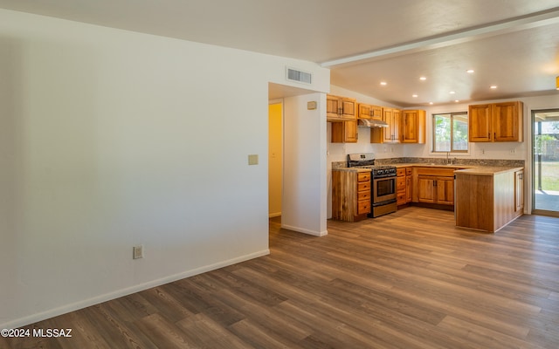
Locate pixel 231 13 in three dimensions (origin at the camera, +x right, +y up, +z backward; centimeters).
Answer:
(-40, 136, -287)

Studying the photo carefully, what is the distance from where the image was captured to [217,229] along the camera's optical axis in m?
3.80

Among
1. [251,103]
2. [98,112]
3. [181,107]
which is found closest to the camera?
[98,112]

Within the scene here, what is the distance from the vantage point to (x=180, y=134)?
3.45m

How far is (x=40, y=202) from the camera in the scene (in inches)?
105

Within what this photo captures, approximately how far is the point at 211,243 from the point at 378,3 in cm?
284

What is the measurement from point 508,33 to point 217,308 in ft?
12.6

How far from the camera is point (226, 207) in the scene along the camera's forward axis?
12.7ft

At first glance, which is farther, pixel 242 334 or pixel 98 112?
pixel 98 112

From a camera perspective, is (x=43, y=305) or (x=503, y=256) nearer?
(x=43, y=305)

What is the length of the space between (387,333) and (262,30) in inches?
113

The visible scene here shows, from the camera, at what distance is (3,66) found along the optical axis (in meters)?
2.50

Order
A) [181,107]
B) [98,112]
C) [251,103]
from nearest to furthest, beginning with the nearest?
[98,112]
[181,107]
[251,103]

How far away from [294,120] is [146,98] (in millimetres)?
2633

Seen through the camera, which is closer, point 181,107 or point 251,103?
point 181,107

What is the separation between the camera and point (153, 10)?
271 cm

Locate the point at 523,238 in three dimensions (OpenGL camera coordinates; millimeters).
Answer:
(3560, -936, -4945)

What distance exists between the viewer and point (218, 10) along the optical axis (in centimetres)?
278

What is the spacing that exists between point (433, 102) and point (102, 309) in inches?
295

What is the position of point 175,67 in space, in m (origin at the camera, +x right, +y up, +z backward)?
(-1.04, 1.07, -3.40)

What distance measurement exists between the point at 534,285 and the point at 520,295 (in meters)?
0.35

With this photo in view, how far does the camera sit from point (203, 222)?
3666 mm

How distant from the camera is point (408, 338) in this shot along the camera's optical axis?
92.3 inches
